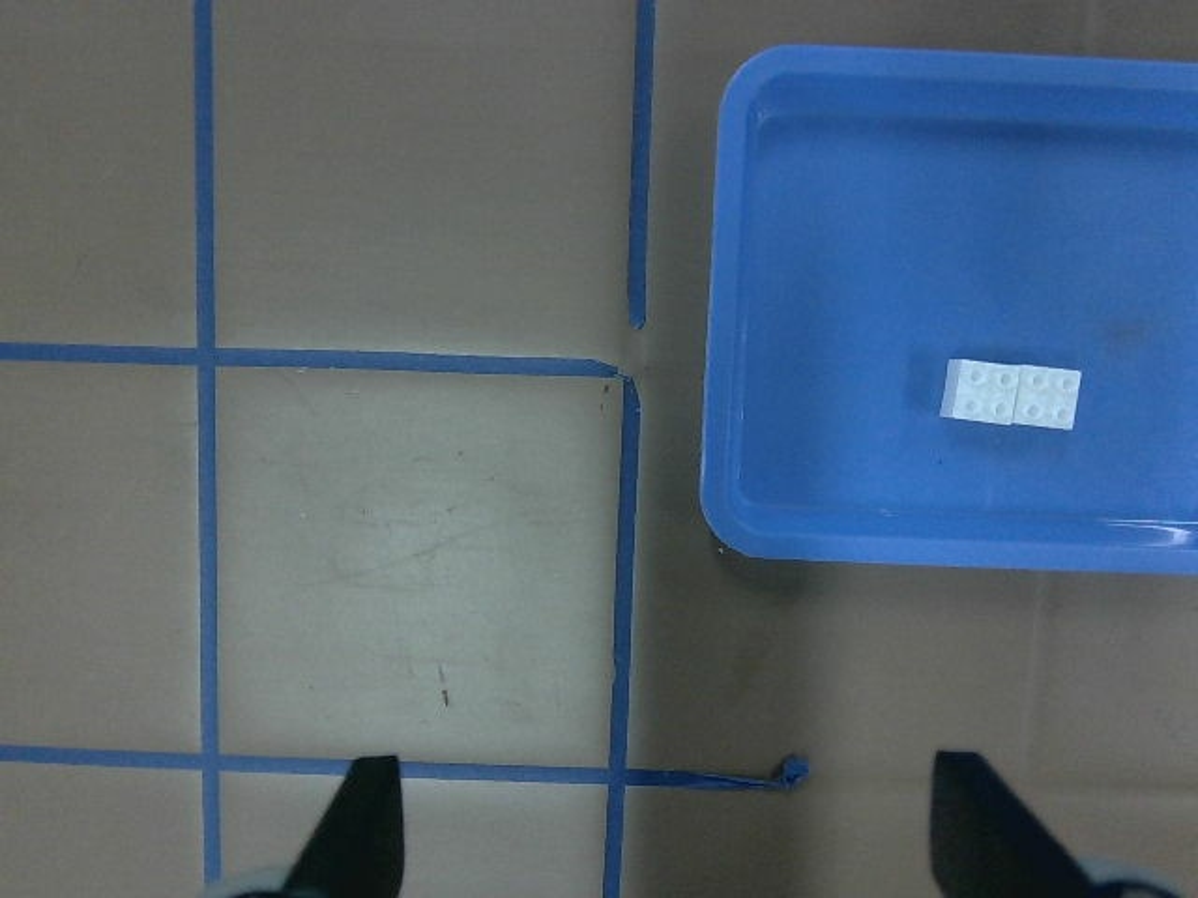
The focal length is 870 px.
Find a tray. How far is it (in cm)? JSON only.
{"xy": [749, 526], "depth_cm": 46.7}
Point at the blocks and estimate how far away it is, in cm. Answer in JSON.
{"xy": [1011, 393], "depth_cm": 46.5}
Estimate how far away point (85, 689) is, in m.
0.509
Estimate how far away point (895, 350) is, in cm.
48.3
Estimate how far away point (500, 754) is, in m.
0.510
